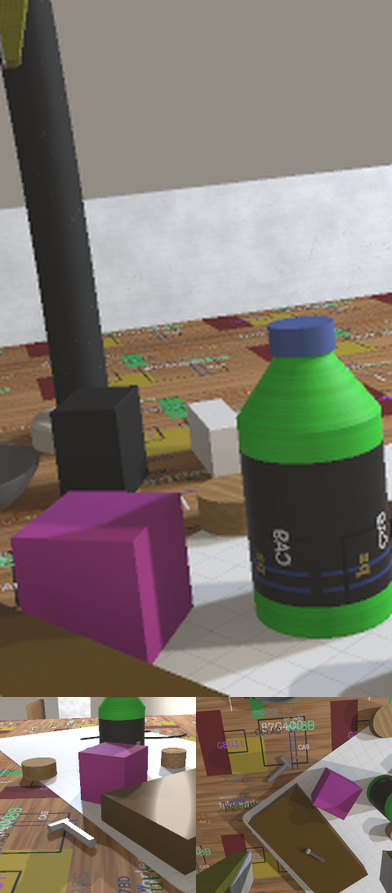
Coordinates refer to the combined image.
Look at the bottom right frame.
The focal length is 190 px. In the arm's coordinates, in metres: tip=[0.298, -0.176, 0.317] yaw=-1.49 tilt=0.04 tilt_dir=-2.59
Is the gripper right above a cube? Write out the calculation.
Cube: at (335, 793)
Spot straight below the gripper: (306, 773)
Gap right in the image: about 0.045 m
Gap up in the image: about -0.023 m
Image right, in the arm's axes = (cos(yaw), sin(yaw)) = (cos(-1.49), sin(-1.49)) = (0.081, -0.997)
Image up, in the arm's axes = (-sin(yaw), cos(yaw)) = (0.997, 0.081)
Move = gap right * image right + gap up * image up = 0.045 * (0.081, -0.997) + (-0.023) * (0.997, 0.081) = (-0.019, -0.047) m
New position = tip + move = (0.298, -0.176) + (-0.019, -0.047) = (0.279, -0.223) m
Length of the move = sqrt((-0.019)^2 + (-0.047)^2) = 0.051 m
Lined up (within 0.02 m)? 0.051 >= 0.02, so no
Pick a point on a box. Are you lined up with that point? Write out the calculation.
Box: at (303, 832)
Spot straight below the gripper: (306, 773)
Gap right in the image: about -0.005 m
Gap up in the image: about -0.105 m
Image right, in the arm's axes = (cos(yaw), sin(yaw)) = (cos(-1.49), sin(-1.49)) = (0.081, -0.997)
Image up, in the arm's axes = (-sin(yaw), cos(yaw)) = (0.997, 0.081)
Move = gap right * image right + gap up * image up = -0.005 * (0.081, -0.997) + (-0.105) * (0.997, 0.081) = (-0.105, -0.004) m
New position = tip + move = (0.298, -0.176) + (-0.105, -0.004) = (0.193, -0.180) m
Length of the move = sqrt((-0.105)^2 + (-0.004)^2) = 0.105 m
Lined up (within 0.02 m)? 0.105 >= 0.02, so no
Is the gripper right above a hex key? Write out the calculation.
Hex key: at (280, 769)
Spot straight below the gripper: (306, 773)
Gap right in the image: about -0.045 m
Gap up in the image: about 0.010 m
Image right, in the arm's axes = (cos(yaw), sin(yaw)) = (cos(-1.49), sin(-1.49)) = (0.081, -0.997)
Image up, in the arm's axes = (-sin(yaw), cos(yaw)) = (0.997, 0.081)
Move = gap right * image right + gap up * image up = -0.045 * (0.081, -0.997) + 0.010 * (0.997, 0.081) = (0.006, 0.046) m
New position = tip + move = (0.298, -0.176) + (0.006, 0.046) = (0.304, -0.130) m
Length of the move = sqrt(0.006^2 + 0.046^2) = 0.046 m
Lined up (within 0.02 m)? 0.046 >= 0.02, so no
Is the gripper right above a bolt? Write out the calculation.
Bolt: at (314, 855)
Spot straight below the gripper: (306, 773)
Gap right in the image: about 0.014 m
Gap up in the image: about -0.150 m
Image right, in the arm's axes = (cos(yaw), sin(yaw)) = (cos(-1.49), sin(-1.49)) = (0.081, -0.997)
Image up, in the arm's axes = (-sin(yaw), cos(yaw)) = (0.997, 0.081)
Move = gap right * image right + gap up * image up = 0.014 * (0.081, -0.997) + (-0.150) * (0.997, 0.081) = (-0.148, -0.026) m
New position = tip + move = (0.298, -0.176) + (-0.148, -0.026) = (0.150, -0.202) m
Length of the move = sqrt((-0.148)^2 + (-0.026)^2) = 0.150 m
Lined up (within 0.02 m)? 0.150 >= 0.02, so no
